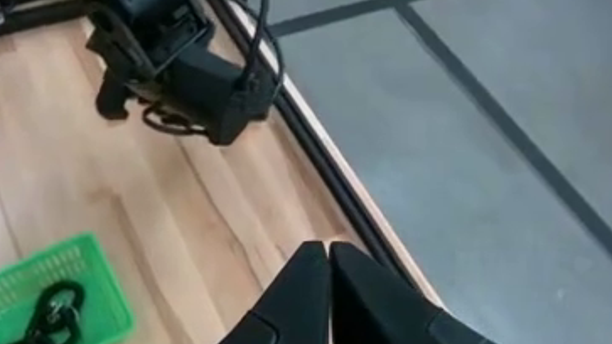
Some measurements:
What's the distance to point [201, 301] from the camera position (meters)? Tell me briefly.
Answer: Looks like 0.56 m.
In terms of distance from the camera, does point [324, 274] exceed point [220, 182]? (yes/no)
Answer: no
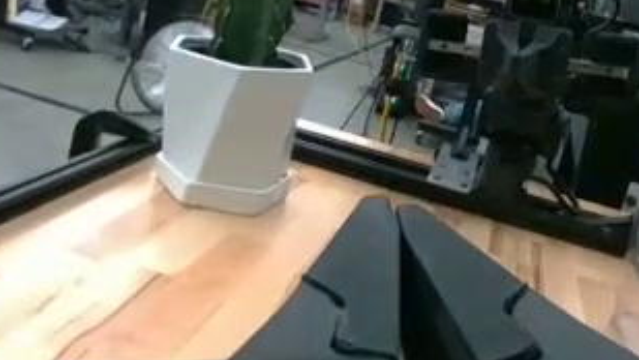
What's the distance to point [48, 292] from the camera position (meters)? Tell me briefly.
Answer: Looks like 0.46 m.
In terms of distance from the camera, does point [98, 164] exceed point [499, 147]? (yes/no)
Answer: no
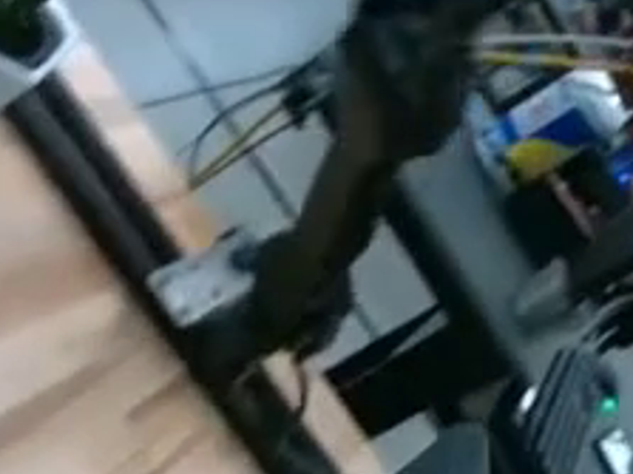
What's the distance to point [464, 185] from the camera position (meters)? Tell me briefly.
Answer: Looks like 1.22 m.
In terms of distance from the camera, does point [248, 401] exceed point [415, 307]? (yes/no)
Answer: no
